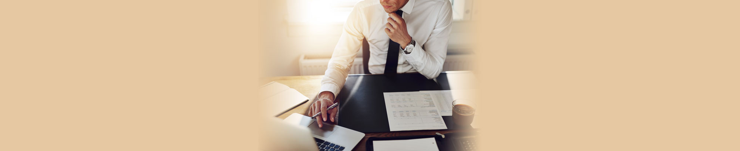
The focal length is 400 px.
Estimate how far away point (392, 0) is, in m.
2.06
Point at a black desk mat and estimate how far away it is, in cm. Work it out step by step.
Location: (372, 101)
Endpoints: (339, 108), (447, 86)
Size in pixels = sqrt((447 - 339)^2 + (108 - 86)^2) = 110 px
Real size ≈ 51.6 cm
Depth = focal length * real size / size in pixels = 400 * 51.6 / 110 = 187.6 cm
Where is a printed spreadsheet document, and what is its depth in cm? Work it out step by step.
Location: (412, 111)
Endpoints: (385, 104), (444, 121)
Size in pixels = sqrt((444 - 385)^2 + (121 - 104)^2) = 61 px
Real size ≈ 25.8 cm
Depth = focal length * real size / size in pixels = 400 * 25.8 / 61 = 169.2 cm
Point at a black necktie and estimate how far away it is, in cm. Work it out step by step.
Location: (393, 54)
Endpoints: (389, 75), (399, 9)
Size in pixels = sqrt((399 - 389)^2 + (75 - 9)^2) = 67 px
Real size ≈ 37.2 cm
Depth = focal length * real size / size in pixels = 400 * 37.2 / 67 = 222.1 cm
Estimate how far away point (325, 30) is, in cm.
327.8
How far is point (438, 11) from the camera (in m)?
2.21
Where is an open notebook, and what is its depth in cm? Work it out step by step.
Location: (279, 98)
Endpoints: (259, 95), (308, 100)
Size in pixels = sqrt((308 - 259)^2 + (100 - 95)^2) = 49 px
Real size ≈ 22.0 cm
Depth = focal length * real size / size in pixels = 400 * 22.0 / 49 = 179.6 cm
